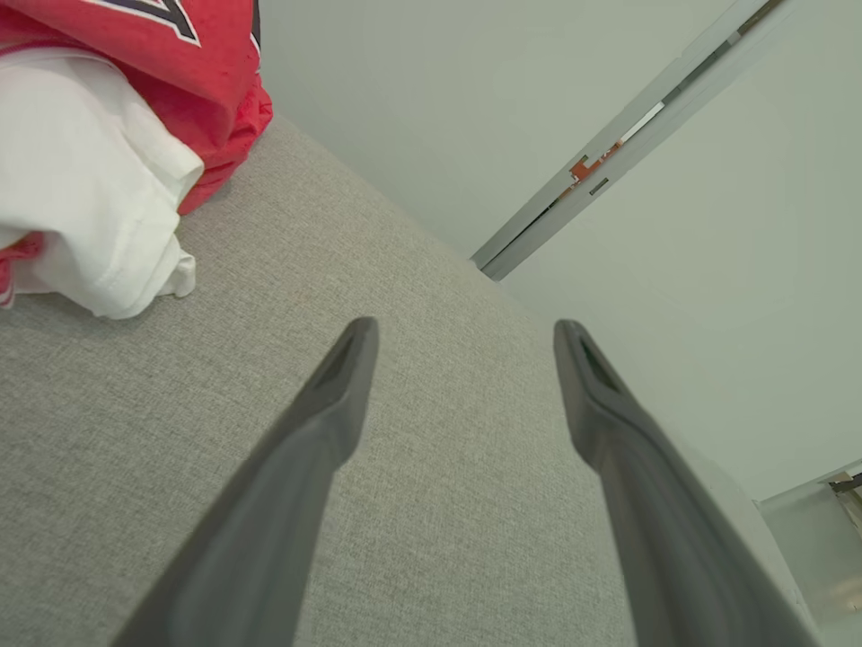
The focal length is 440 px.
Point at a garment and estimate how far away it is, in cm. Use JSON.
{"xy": [26, 146], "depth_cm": 14.1}
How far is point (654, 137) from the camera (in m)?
0.650
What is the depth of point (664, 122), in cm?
63.6
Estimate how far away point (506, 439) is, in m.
0.306
